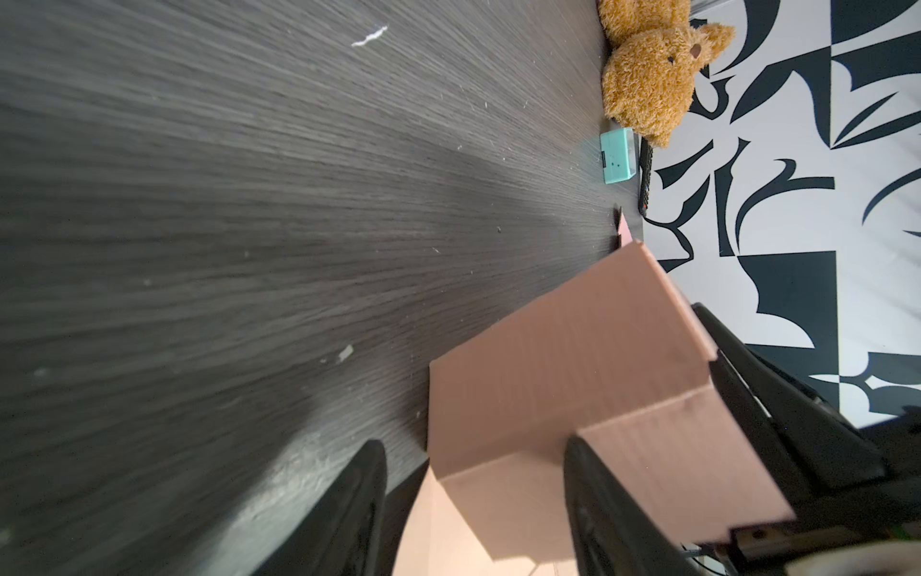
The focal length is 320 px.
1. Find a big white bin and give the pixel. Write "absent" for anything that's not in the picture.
absent
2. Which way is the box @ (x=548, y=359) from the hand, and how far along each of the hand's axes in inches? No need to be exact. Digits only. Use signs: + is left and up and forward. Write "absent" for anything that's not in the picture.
-1, 0, 1
